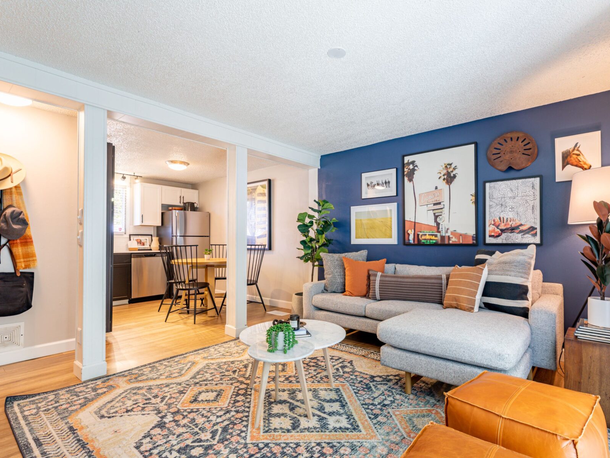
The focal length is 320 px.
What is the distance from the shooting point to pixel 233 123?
3.59 meters

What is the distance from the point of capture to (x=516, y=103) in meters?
3.07

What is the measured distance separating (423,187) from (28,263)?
4.18 meters

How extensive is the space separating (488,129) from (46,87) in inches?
158

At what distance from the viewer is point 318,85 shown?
8.91ft

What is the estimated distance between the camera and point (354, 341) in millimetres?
3523

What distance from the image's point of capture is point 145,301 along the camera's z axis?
594 cm

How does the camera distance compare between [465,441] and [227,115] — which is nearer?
[465,441]

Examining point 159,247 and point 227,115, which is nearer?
point 227,115

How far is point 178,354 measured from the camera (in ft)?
10.1

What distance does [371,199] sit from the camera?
4.37m

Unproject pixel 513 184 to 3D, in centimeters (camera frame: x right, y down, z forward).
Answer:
(209, -45, 325)

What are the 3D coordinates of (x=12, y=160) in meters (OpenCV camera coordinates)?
(-2.70, -0.63, 2.97)

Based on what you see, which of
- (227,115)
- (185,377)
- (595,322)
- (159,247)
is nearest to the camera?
(595,322)

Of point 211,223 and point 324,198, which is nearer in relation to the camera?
point 324,198

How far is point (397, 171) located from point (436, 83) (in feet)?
5.01

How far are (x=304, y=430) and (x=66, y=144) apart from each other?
350 centimetres

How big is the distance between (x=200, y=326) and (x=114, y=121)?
253cm

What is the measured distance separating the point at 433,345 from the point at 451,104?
7.36 ft

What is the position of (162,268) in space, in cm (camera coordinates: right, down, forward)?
(-272, 76, 616)

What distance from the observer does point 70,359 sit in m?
3.02

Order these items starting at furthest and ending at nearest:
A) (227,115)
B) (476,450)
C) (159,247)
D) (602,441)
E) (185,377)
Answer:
1. (159,247)
2. (227,115)
3. (185,377)
4. (602,441)
5. (476,450)

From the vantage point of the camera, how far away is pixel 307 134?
3992 mm
